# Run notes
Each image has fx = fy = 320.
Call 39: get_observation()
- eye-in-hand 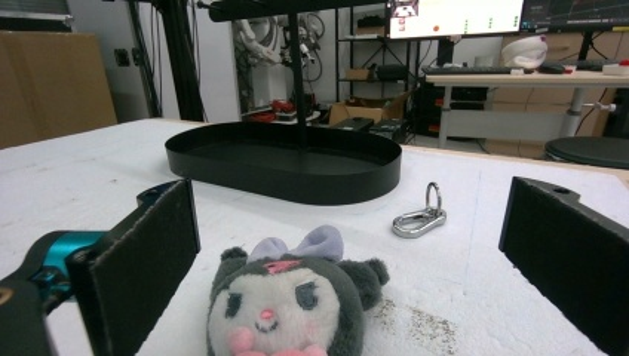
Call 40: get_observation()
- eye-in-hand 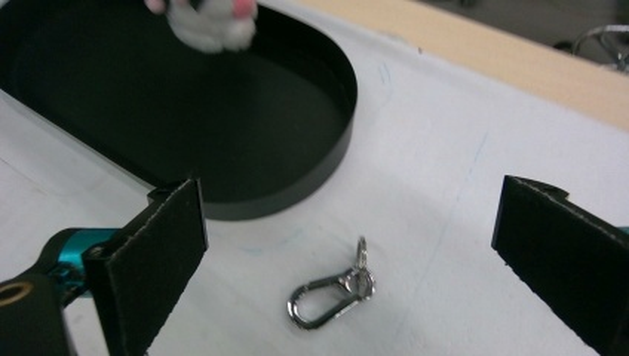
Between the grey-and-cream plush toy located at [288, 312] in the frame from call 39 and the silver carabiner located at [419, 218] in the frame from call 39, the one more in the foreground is the grey-and-cream plush toy.
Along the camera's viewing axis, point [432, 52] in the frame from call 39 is 2.95 m out.
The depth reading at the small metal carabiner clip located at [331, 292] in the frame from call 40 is 0.17 m.
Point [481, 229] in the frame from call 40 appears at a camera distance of 0.19 m.
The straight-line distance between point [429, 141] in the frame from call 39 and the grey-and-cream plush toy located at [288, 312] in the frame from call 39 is 3.12 m.
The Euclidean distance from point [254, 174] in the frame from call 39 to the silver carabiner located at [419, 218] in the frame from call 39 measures 0.16 m.
